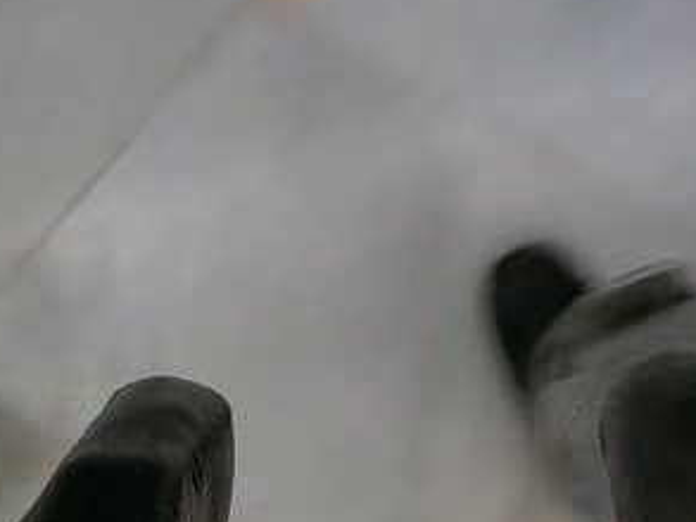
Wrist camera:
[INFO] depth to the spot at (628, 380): 3.9 inches
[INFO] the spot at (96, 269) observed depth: 25.1 inches
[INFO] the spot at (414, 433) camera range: 24.7 inches
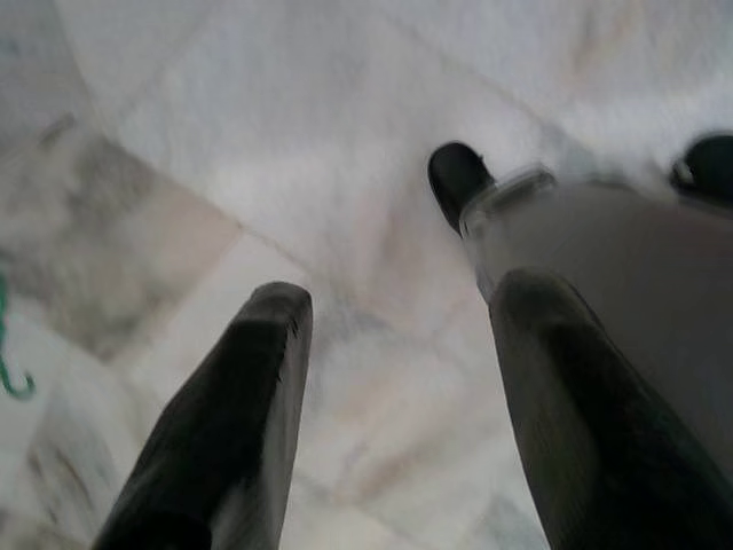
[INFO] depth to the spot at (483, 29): 21.8 inches
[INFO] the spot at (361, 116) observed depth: 23.0 inches
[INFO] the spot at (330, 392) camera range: 26.1 inches
